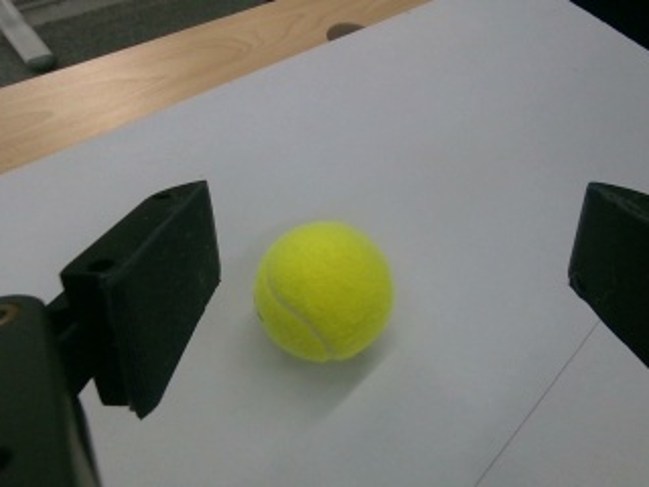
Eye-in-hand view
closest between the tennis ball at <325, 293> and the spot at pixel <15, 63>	The tennis ball at <325, 293>
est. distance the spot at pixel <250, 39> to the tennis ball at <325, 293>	12.1 inches
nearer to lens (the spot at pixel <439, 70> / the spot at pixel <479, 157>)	The spot at pixel <479, 157>
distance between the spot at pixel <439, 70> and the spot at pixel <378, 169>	5.3 inches
